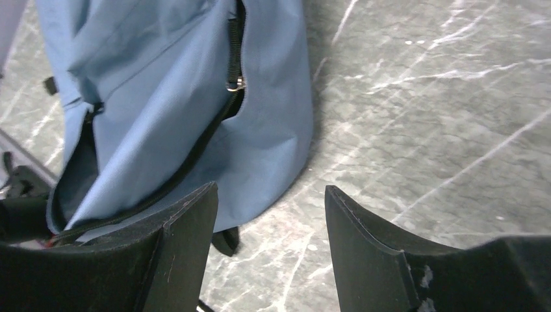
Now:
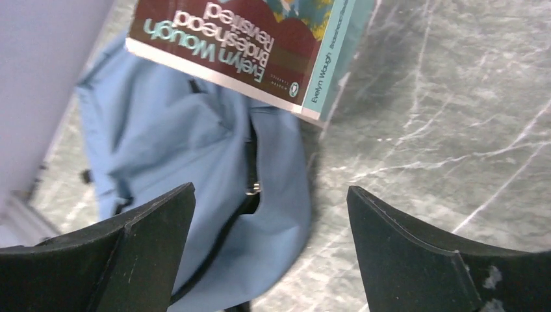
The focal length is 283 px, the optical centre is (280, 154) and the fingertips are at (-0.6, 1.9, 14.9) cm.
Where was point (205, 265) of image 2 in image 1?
[180, 173]
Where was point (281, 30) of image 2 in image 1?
out of view
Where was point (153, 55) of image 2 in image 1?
out of view
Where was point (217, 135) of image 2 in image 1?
[192, 7]
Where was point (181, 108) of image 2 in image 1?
out of view
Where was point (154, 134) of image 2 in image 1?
[116, 9]
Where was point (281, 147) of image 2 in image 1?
[276, 33]
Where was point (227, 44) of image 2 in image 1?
out of view
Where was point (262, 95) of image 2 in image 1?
out of view
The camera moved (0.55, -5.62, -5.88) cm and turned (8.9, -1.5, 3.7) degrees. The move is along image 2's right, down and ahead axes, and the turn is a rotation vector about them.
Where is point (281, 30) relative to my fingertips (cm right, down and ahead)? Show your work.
In image 1: out of view, so can't triangulate
Estimated depth ≈ 17.5 cm
Right of the camera = (x - centre x) * depth / focal length = (281 - 280) * 17.5 / 283 = 0.1 cm
Down from the camera = (y - centre y) * depth / focal length = (30 - 154) * 17.5 / 283 = -7.7 cm
Offset = (right, down, depth) - fingertips = (0.1, -7.7, 17.5) - (-0.6, 1.9, 14.9) = (0.7, -9.6, 2.6) cm
Is that point where the fingertips would close? no
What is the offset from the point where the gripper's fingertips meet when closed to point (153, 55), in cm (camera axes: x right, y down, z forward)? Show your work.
In image 1: out of view, so can't triangulate
Estimated depth ≈ 15.2 cm
Right of the camera = (x - centre x) * depth / focal length = (153 - 280) * 15.2 / 283 = -6.8 cm
Down from the camera = (y - centre y) * depth / focal length = (55 - 154) * 15.2 / 283 = -5.3 cm
Offset = (right, down, depth) - fingertips = (-6.8, -5.3, 15.2) - (-0.6, 1.9, 14.9) = (-6.2, -7.2, 0.3) cm
Is that point where the fingertips would close? no
